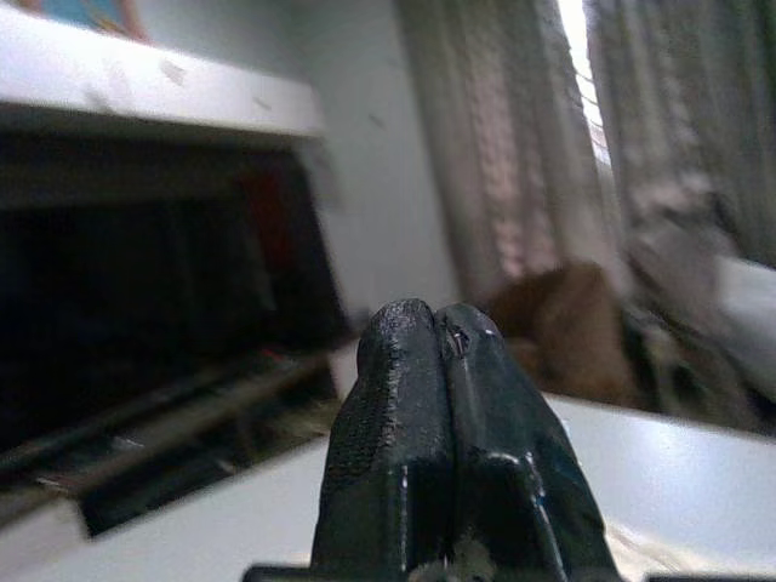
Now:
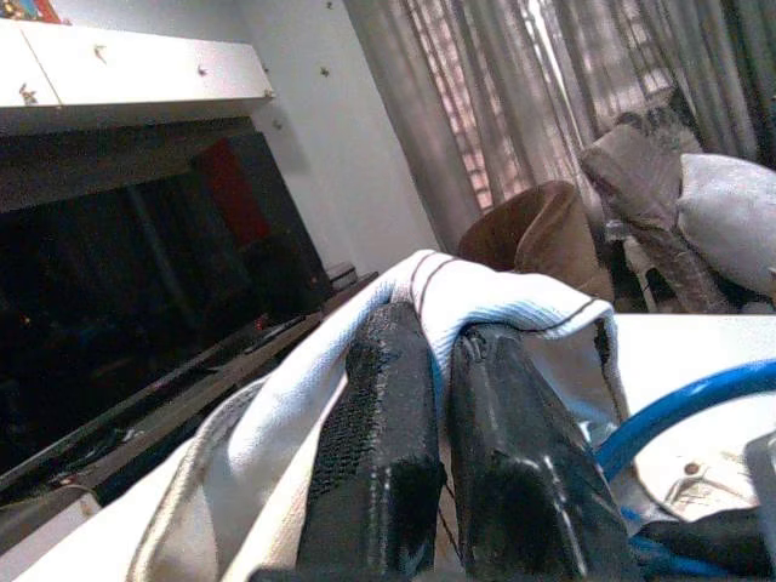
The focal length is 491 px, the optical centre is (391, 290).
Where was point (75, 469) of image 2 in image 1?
[63, 471]
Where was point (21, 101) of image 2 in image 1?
[96, 108]
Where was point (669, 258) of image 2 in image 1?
[703, 362]
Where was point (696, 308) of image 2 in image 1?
[725, 419]
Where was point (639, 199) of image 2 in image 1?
[680, 298]
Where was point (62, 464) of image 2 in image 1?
[48, 463]
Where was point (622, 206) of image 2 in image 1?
[662, 303]
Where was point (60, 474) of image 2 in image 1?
[45, 473]
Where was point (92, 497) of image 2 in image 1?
[76, 505]
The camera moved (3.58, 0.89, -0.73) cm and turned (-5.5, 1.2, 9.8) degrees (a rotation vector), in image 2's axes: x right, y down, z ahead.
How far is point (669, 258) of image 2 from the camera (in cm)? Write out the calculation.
Match in image 1: (703, 362)
Lens distortion: small
Corrected for the turn = (703, 362) rotated by (5.5, -1.2, -9.8) degrees = (691, 262)
Parallax in x = 691 − 669 = 22 px
Pixels from centre = 691 − 391 = 300 px
Depth = (focal length × move right − pixels from centre × move ahead) ÷ parallax = (491 × 3.58 − 300 × (-0.73)) ÷ 22 = (1757.78 − (-219)) ÷ 22 = 1976.78 ÷ 22 = 89.9 cm
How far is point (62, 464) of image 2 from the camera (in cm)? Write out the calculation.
Match in image 1: (48, 463)
Lens distortion: small
Corrected for the turn = (48, 463) rotated by (5.5, -1.2, -9.8) degrees = (75, 469)
Parallax in x = 75 − 62 = 13 px
Pixels from centre = 75 − 391 = -316 px
Depth = (focal length × move right − pixels from centre × move ahead) ÷ parallax = (491 × 3.58 − (-316) × (-0.73)) ÷ 13 = (1757.78 − 230.68) ÷ 13 = 1527.1 ÷ 13 = 117.5 cm
